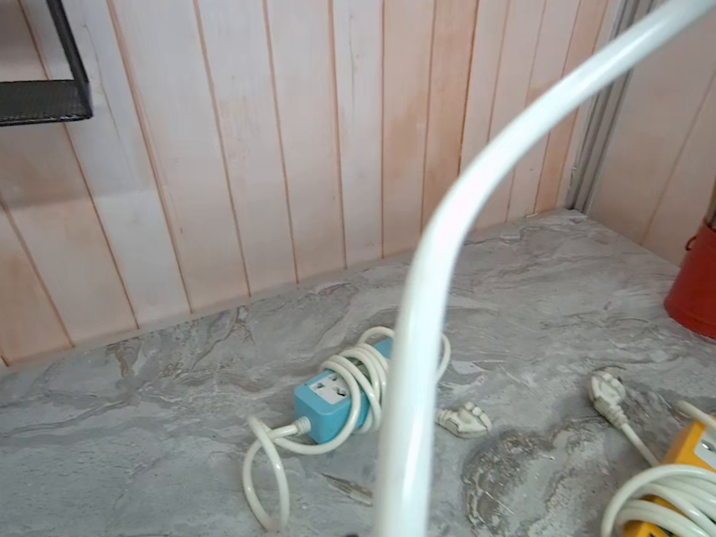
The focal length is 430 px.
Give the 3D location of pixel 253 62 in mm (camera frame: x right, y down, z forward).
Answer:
(-108, -200, 484)

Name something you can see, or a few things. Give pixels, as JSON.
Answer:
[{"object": "cord", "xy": [413, 379]}]

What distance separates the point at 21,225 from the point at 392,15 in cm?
44.2

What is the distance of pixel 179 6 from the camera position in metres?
0.43

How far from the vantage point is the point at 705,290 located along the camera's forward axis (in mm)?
490

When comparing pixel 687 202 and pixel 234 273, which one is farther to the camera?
pixel 687 202

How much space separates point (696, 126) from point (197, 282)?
733 millimetres

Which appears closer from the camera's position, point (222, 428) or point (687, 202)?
point (222, 428)

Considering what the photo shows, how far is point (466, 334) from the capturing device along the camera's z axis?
510mm

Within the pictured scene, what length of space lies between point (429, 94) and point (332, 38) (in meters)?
0.15

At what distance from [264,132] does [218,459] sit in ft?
1.09

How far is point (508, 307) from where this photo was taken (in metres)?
0.55

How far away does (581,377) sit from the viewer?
1.490 feet

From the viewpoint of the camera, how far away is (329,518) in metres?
0.34

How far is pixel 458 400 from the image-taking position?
0.43 m

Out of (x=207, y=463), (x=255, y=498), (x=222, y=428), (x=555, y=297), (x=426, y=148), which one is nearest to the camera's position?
(x=255, y=498)

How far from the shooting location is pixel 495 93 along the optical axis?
2.107 feet

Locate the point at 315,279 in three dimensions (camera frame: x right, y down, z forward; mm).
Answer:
(-57, 17, 606)
